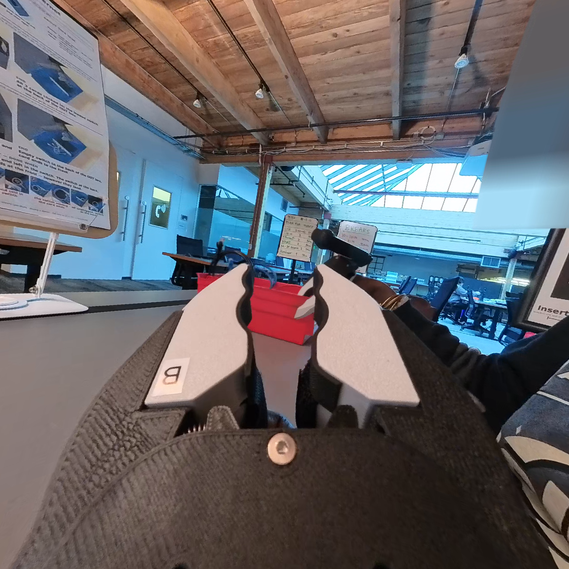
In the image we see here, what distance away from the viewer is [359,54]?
2.83m

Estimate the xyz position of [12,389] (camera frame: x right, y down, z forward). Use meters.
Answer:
(-0.250, 0.096, 0.220)

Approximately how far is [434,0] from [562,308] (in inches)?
124.69

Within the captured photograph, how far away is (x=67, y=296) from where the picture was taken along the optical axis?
54.9 cm

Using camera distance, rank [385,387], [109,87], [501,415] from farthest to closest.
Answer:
[109,87], [501,415], [385,387]

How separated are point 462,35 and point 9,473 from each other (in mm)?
3977

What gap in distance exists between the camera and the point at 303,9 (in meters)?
2.45

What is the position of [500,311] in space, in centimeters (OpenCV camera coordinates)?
(410.1, 51.6, 454.1)

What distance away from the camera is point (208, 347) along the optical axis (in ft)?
0.25

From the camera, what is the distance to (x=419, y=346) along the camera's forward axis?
0.254 feet

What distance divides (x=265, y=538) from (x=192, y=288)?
10.452ft

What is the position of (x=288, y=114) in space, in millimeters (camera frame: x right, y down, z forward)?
(65, -2999, 4212)

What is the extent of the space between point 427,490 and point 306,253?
1.70m

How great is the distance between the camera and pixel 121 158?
4.27 meters

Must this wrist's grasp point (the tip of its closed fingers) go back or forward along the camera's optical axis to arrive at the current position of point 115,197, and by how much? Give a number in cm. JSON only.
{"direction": "forward", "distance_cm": 39.1}

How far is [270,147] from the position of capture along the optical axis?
4890 millimetres

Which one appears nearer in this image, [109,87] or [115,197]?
[115,197]

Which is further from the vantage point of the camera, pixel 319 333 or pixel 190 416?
pixel 319 333

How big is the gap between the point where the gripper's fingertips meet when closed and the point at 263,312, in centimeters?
37.7

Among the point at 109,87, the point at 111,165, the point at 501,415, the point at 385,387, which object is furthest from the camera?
the point at 109,87

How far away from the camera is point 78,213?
0.47 metres

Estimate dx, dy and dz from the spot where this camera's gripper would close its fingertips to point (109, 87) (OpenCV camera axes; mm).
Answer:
(-2786, -3116, 3651)

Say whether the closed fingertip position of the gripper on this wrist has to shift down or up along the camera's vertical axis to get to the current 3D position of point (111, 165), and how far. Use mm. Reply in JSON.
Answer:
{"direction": "up", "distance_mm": 253}

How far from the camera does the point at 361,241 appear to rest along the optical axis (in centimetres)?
160.2

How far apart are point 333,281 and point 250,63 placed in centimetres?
428.1

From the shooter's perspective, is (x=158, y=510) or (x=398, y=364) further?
(x=398, y=364)

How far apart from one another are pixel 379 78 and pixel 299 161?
185.2 cm
